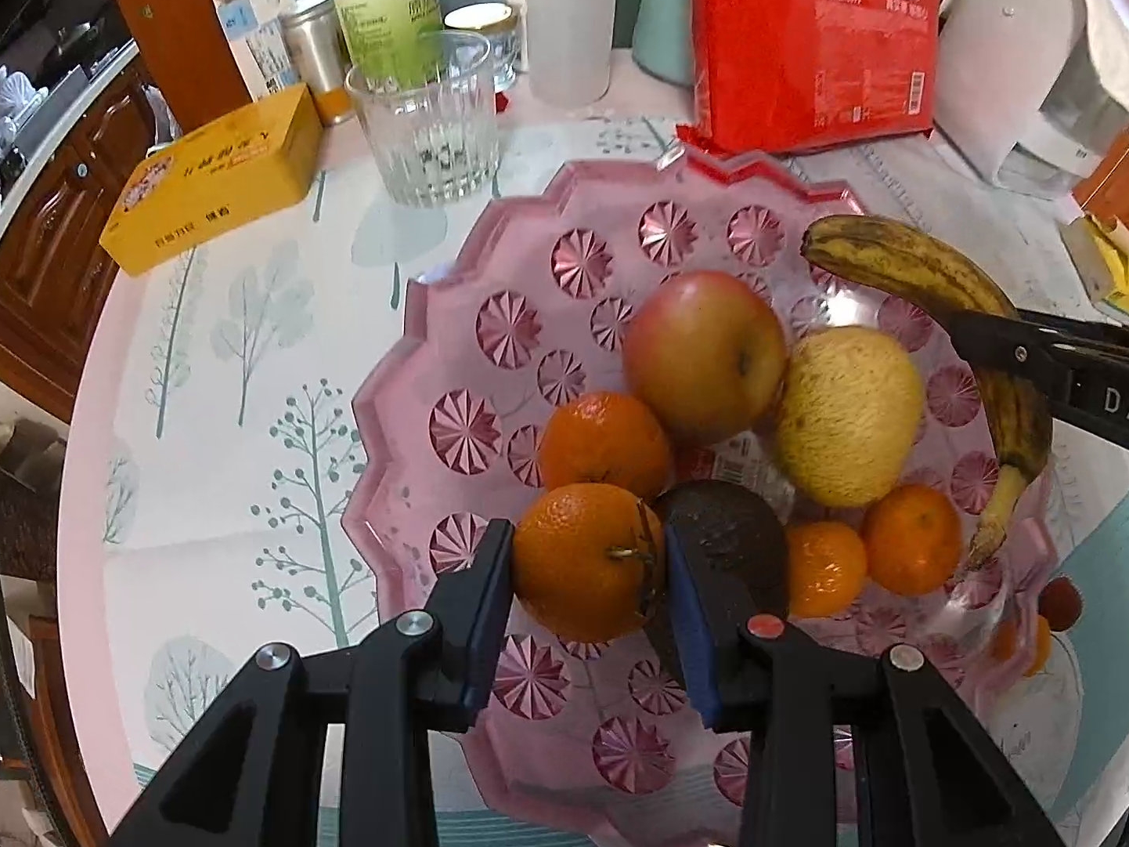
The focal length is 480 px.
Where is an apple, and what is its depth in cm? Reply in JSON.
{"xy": [703, 352], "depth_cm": 15.6}
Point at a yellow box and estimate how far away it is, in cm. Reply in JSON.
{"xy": [218, 180], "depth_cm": 22.2}
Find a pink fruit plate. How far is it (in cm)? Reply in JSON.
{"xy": [460, 321], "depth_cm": 16.6}
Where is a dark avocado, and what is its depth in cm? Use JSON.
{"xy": [730, 533], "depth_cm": 13.9}
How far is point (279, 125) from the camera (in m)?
0.23
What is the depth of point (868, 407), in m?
0.14
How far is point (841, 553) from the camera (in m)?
0.15
